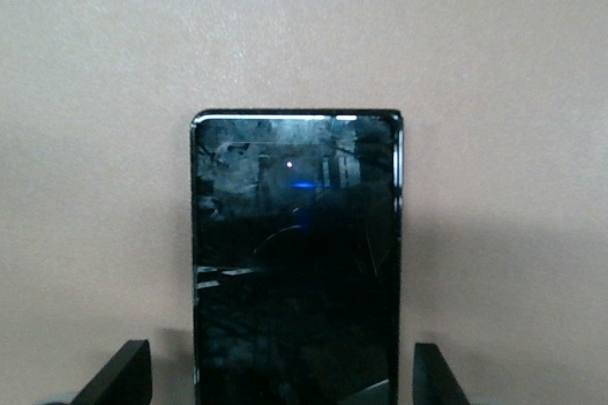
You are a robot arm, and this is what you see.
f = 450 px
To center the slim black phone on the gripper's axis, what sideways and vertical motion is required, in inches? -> right: 0.2, up: 1.0
